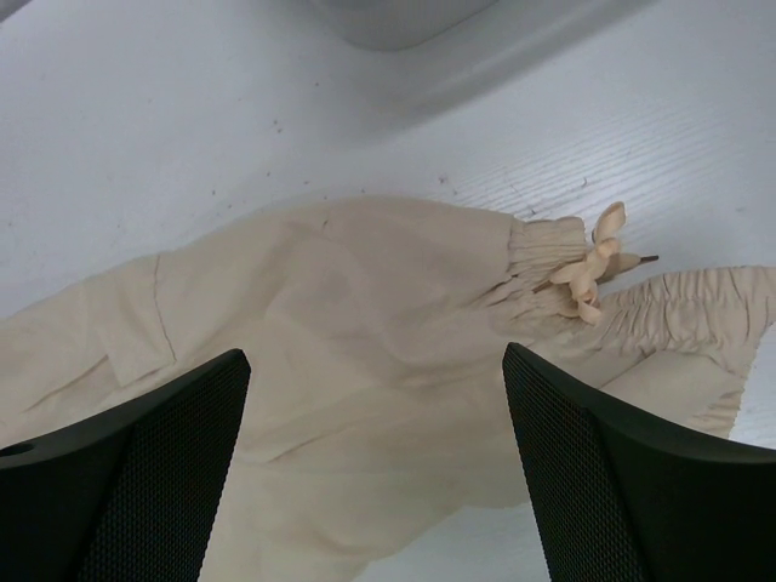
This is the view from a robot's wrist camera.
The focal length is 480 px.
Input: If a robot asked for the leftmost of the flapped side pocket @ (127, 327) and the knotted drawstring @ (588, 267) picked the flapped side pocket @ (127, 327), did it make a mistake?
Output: No.
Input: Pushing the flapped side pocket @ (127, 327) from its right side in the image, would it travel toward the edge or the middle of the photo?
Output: The edge.
